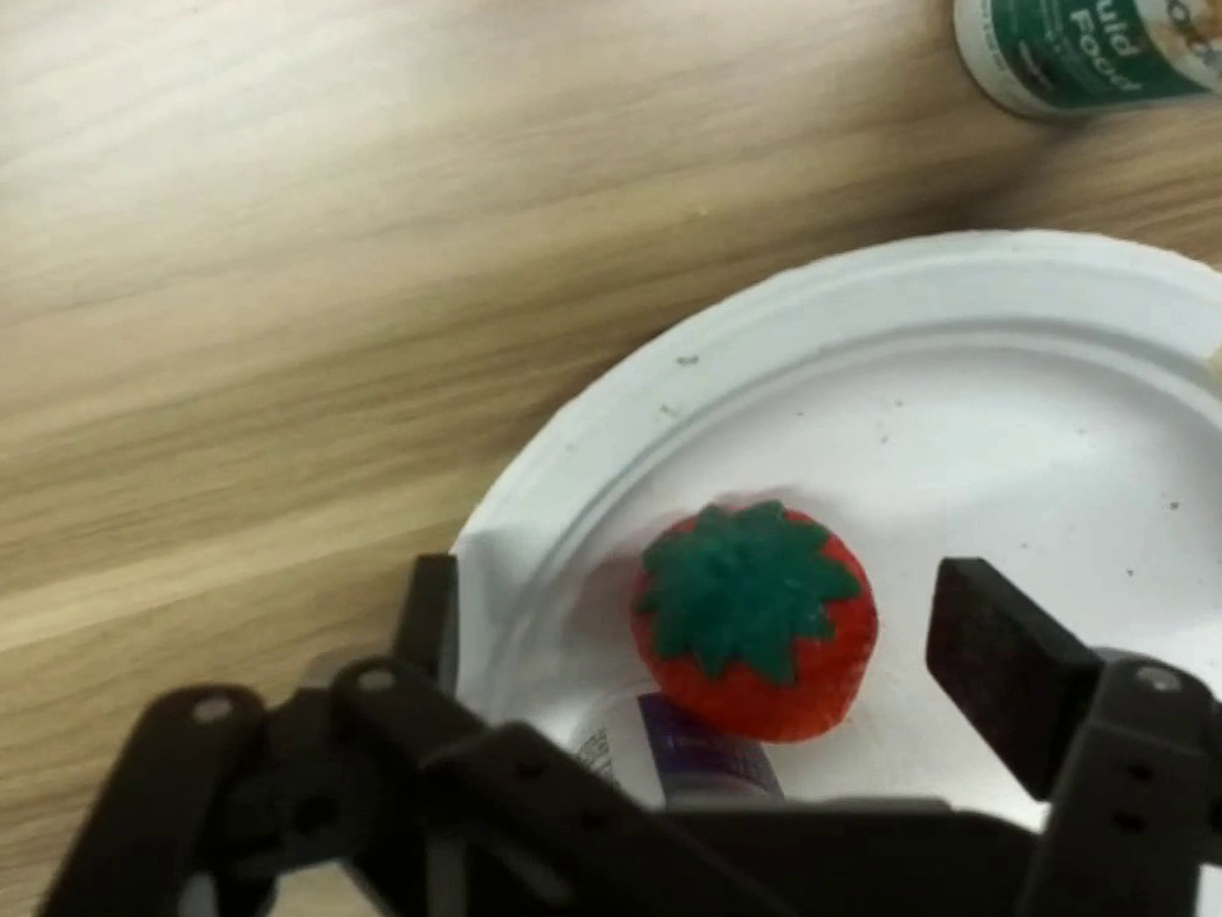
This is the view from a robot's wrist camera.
nearest pick (the white plate, the green-capped red fruit) - the green-capped red fruit
the green-capped red fruit width, estimated - 4.4 centimeters
depth at the green-labelled bottle - 13.7 centimeters
